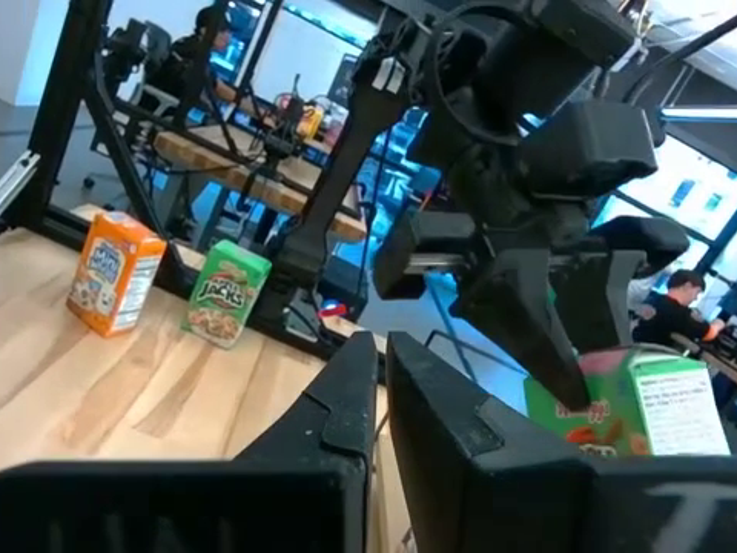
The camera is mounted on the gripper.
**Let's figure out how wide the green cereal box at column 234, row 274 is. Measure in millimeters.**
About 78 mm across.

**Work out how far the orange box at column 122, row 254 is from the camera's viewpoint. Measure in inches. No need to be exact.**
Depth: 21 in.

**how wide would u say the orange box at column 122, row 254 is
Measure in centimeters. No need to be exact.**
8 cm wide.

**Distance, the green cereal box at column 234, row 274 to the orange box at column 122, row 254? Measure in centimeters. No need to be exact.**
About 14 cm.

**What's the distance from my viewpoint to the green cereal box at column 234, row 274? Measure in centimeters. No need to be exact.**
I'd say 62 cm.

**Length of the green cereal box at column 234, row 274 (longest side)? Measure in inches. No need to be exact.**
That's around 5 in.

